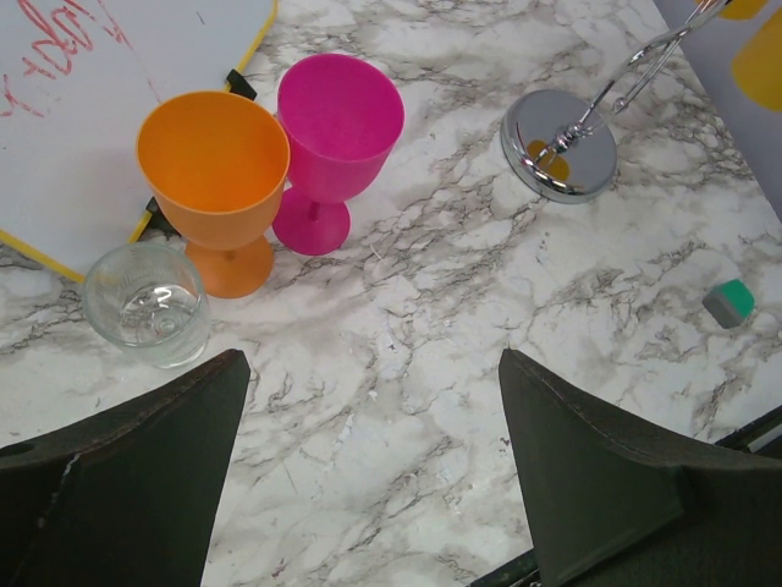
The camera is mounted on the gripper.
How big is the sideways gap from the hand to the orange goblet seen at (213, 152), and which way?
Answer: 0.116 metres left
Estimate how far from the lens the orange goblet is.
Answer: 0.321 metres
